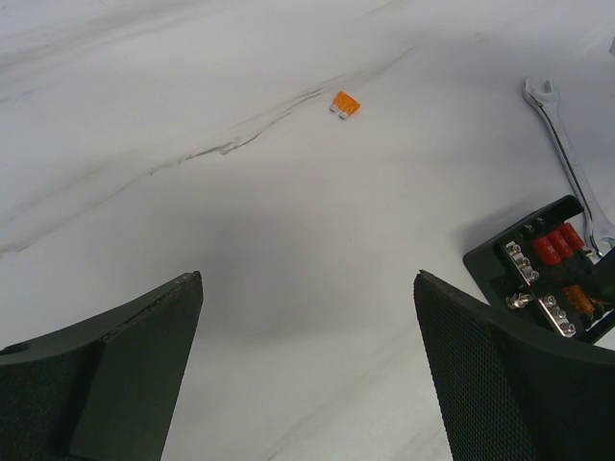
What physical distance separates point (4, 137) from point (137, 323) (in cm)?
21.7

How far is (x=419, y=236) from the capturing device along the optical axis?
267 mm

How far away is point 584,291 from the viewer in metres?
0.237

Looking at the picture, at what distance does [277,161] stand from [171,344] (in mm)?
169

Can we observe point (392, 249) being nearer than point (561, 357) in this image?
No

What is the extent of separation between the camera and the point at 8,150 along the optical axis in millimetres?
232

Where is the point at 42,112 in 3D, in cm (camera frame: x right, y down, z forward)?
(-17.3, -7.8, 24.3)

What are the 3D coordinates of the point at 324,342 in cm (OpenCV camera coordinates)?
(1.0, 6.8, 23.1)

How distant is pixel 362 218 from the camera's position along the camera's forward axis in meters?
0.263

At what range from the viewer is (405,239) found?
264 mm

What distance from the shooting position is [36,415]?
2.46 inches

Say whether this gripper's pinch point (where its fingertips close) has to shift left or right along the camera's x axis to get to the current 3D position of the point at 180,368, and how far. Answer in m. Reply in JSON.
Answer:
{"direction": "left", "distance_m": 0.038}

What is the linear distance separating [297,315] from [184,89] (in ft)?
0.580

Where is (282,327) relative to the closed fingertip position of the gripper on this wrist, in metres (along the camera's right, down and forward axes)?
(-0.009, 0.040, 0.079)

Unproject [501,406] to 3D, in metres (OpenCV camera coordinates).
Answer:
(0.043, 0.039, 0.082)

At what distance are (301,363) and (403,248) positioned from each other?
10.4cm

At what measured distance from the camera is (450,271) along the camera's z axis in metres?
0.263

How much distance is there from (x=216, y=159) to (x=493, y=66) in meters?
0.262

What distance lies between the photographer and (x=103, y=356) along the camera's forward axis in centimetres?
8.2

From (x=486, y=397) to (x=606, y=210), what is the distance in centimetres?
30.6

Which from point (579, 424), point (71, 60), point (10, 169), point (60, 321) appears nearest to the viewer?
point (579, 424)

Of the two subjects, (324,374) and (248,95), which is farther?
(248,95)

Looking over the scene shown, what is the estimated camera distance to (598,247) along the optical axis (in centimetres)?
28.9

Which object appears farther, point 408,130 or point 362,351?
point 408,130

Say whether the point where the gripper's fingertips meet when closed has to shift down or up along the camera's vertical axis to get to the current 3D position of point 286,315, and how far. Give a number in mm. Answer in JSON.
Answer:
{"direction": "down", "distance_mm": 33}

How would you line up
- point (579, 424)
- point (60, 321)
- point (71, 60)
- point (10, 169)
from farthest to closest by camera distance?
point (71, 60)
point (10, 169)
point (60, 321)
point (579, 424)

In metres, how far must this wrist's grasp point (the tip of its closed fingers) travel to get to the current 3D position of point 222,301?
0.093
